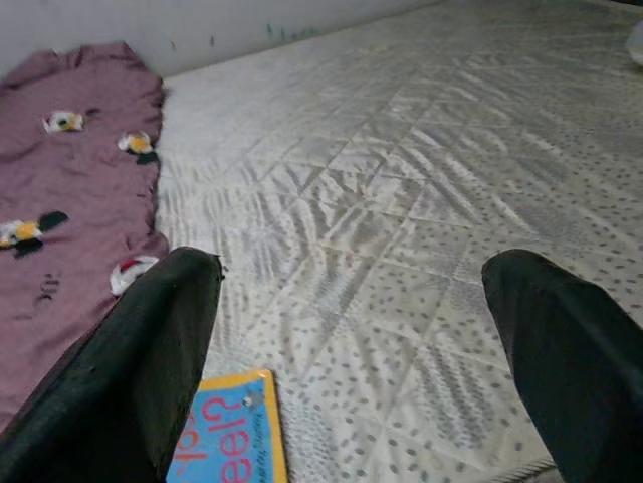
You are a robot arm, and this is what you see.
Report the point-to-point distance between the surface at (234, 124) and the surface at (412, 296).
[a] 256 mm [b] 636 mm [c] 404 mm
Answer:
[b] 636 mm
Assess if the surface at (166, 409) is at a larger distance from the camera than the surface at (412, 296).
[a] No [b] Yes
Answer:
[a] No
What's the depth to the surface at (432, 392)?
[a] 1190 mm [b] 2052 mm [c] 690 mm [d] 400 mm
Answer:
[d] 400 mm
